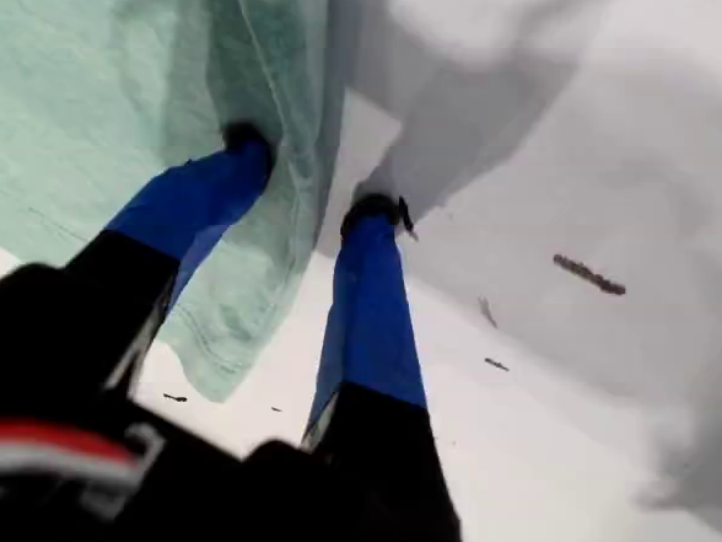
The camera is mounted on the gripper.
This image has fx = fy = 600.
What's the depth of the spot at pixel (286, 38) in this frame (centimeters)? 12.0
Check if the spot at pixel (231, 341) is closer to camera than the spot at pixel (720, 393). No
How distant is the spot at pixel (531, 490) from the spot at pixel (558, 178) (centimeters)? 10.7
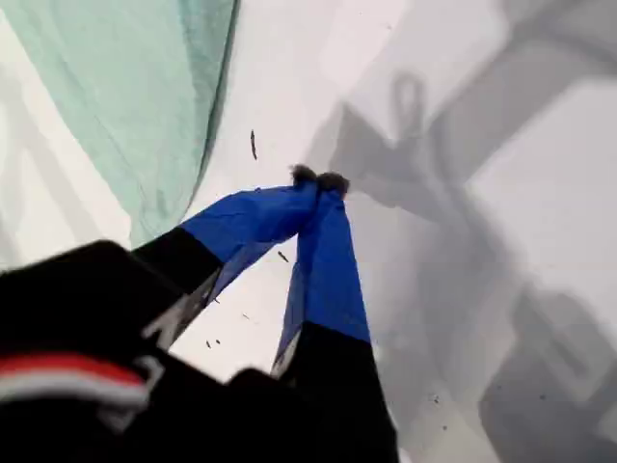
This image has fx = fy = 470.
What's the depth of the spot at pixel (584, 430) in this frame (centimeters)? 13.3
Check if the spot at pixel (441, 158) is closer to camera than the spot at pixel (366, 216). Yes
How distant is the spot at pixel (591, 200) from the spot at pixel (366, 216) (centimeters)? 6.6
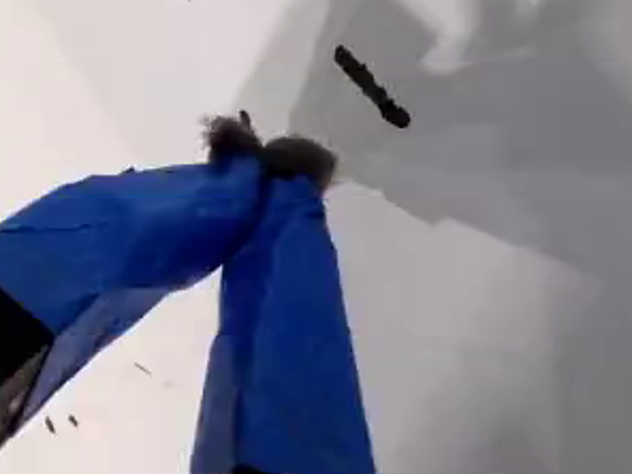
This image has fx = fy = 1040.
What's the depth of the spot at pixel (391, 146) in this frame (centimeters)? 15.1
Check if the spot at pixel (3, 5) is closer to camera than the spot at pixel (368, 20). No
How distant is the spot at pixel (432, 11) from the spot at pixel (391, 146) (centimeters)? 2.0
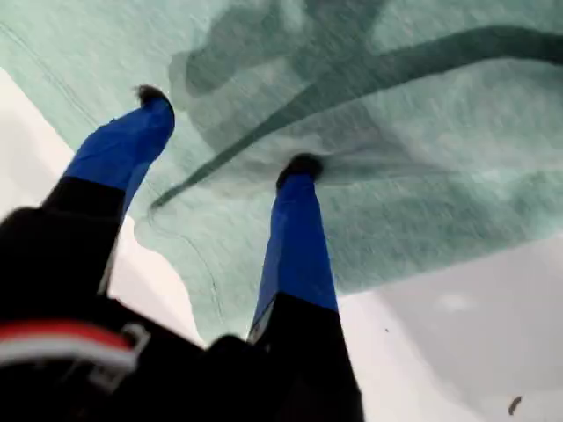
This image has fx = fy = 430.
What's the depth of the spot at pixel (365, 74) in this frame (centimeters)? 13.8
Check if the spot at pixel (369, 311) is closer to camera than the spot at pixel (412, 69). No
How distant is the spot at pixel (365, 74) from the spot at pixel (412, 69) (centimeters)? 1.4
